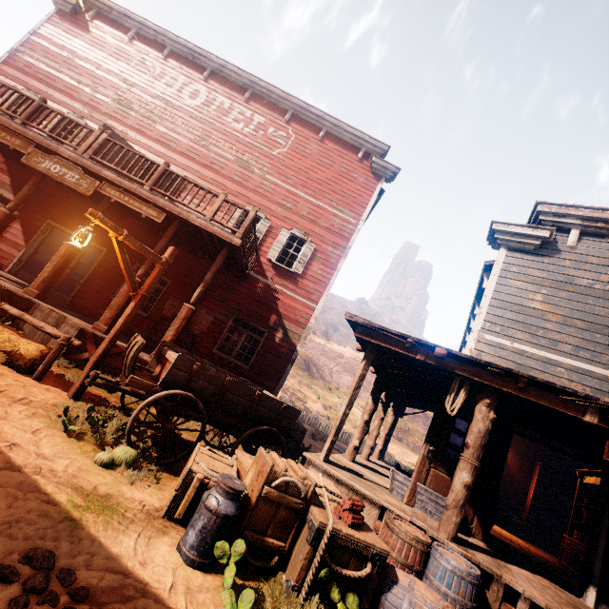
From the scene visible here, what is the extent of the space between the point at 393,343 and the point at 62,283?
15233 mm

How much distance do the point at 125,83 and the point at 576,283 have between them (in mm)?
17359

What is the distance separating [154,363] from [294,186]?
9313 mm

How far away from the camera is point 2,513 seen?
2.51 metres

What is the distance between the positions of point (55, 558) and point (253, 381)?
838 centimetres

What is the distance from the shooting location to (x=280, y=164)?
42.0 ft

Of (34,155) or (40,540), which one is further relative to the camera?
(34,155)

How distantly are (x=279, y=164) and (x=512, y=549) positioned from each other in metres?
14.1

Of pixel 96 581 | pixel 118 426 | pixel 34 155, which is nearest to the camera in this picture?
pixel 96 581

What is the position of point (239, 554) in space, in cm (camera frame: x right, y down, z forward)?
(-60, 230, 281)

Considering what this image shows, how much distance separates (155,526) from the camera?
10.8 ft

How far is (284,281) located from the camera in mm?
11664

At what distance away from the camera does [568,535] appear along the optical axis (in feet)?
28.9

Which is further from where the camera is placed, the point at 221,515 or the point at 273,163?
the point at 273,163

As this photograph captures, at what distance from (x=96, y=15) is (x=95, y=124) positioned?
5.64 metres

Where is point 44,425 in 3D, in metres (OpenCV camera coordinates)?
(-3.54, 1.65, 4.14)

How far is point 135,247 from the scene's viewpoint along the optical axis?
19.0 ft

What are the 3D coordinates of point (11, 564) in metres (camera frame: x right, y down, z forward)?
(-2.06, 1.83, 2.14)

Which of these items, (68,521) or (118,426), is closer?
(68,521)

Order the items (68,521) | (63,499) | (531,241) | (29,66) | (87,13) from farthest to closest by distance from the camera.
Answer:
1. (87,13)
2. (29,66)
3. (531,241)
4. (63,499)
5. (68,521)

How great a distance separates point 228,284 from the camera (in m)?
11.4

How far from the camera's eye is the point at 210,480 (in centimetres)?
370

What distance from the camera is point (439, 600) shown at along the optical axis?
3.42m
